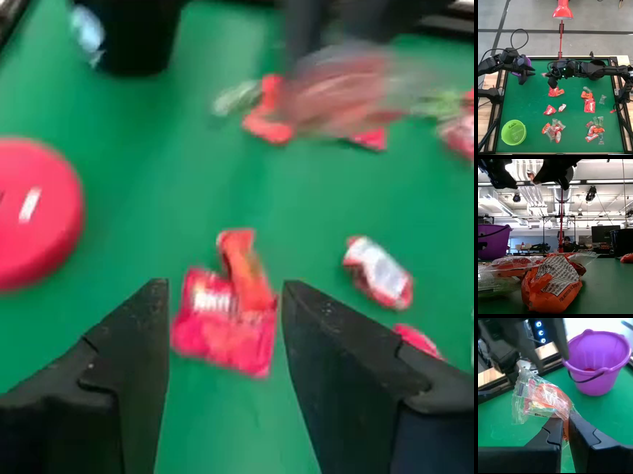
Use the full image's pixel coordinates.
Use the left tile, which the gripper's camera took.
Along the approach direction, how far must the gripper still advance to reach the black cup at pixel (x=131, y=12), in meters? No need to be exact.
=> about 0.40 m
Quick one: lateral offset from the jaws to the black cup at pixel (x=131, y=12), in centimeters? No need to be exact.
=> 6 cm left
